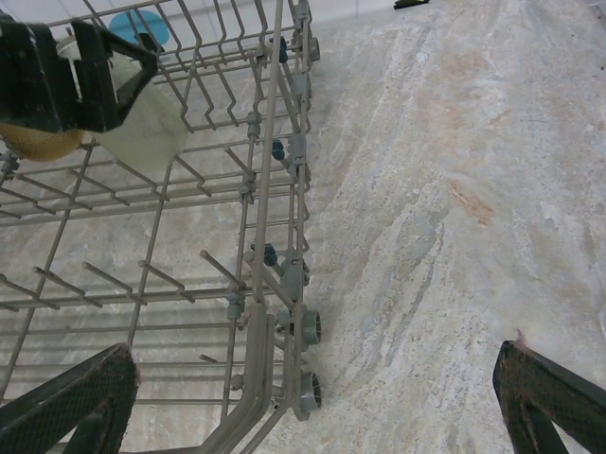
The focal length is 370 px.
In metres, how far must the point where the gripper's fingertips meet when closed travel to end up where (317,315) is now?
0.193

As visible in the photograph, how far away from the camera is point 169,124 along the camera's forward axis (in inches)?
14.04

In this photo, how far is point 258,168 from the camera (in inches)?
15.74

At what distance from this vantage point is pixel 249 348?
14.9 cm

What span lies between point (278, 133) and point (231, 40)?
0.484 ft

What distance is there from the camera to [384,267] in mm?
320

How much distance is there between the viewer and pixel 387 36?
0.464m

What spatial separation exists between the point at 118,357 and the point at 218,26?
55.8cm

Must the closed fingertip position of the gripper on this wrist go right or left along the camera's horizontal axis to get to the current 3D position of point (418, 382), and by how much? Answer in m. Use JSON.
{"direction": "right", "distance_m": 0.080}

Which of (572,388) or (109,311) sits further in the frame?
(109,311)

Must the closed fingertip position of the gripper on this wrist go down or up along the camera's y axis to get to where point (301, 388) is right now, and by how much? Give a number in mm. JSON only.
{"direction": "down", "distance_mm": 76}

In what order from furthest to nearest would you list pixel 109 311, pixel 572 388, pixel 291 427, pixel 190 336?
pixel 109 311
pixel 190 336
pixel 291 427
pixel 572 388

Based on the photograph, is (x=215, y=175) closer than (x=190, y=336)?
No

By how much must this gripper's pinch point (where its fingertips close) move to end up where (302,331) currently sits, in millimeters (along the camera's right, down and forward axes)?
(-5, 42, 179)

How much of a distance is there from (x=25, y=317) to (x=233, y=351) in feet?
0.786

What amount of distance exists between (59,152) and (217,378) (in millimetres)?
283

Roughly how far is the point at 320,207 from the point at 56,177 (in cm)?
34.6

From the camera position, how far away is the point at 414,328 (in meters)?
0.291

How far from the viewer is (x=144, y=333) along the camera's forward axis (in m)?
0.335

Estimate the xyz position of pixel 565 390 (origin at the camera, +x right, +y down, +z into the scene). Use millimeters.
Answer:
(48, 30, 68)

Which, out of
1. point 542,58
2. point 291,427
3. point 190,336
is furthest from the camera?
point 542,58

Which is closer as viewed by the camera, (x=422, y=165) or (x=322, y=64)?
(x=422, y=165)

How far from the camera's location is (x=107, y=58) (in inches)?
9.33

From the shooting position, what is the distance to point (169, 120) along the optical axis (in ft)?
1.168

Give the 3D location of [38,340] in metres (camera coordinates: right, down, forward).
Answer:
(-0.260, 0.110, 0.354)

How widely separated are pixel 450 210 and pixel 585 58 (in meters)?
0.236

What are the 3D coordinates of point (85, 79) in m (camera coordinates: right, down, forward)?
(-0.144, -0.097, 0.240)
